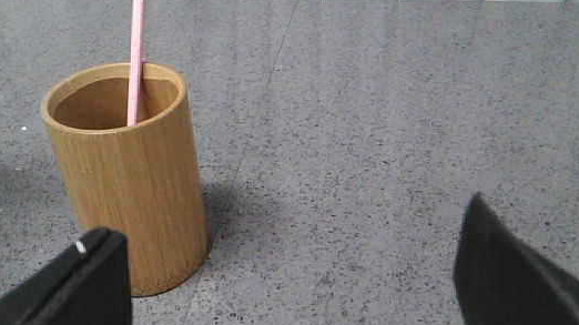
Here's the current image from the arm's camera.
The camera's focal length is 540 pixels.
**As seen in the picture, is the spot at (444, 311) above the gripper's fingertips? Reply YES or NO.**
NO.

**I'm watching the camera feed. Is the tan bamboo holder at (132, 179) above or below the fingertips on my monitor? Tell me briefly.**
The tan bamboo holder at (132, 179) appears above the fingertips in the photo.

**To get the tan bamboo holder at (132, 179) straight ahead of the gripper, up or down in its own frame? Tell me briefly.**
Go down.

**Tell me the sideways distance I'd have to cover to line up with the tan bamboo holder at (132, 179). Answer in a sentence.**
The lateral shift required before the jaws line up with the tan bamboo holder at (132, 179) is 8.5 cm left.

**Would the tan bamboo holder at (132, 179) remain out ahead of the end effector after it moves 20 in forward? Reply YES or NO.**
NO

